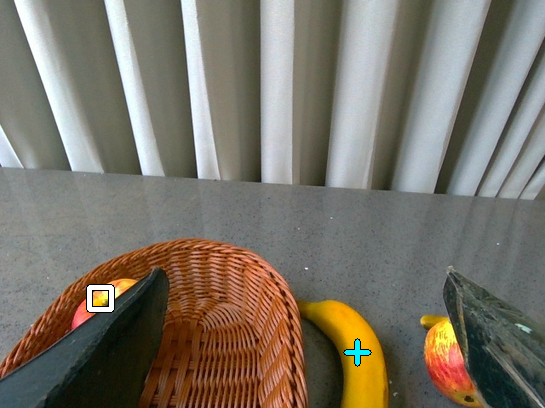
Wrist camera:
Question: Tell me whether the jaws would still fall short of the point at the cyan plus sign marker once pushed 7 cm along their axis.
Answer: yes

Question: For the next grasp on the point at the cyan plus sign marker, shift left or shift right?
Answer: right

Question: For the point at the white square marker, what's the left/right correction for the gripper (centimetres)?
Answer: 16.4 cm to the left

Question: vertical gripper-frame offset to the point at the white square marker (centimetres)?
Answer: 15.5 cm down

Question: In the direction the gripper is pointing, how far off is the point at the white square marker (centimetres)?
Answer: 14.8 cm

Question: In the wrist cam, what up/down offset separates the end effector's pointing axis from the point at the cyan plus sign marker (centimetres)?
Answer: 20.9 cm down

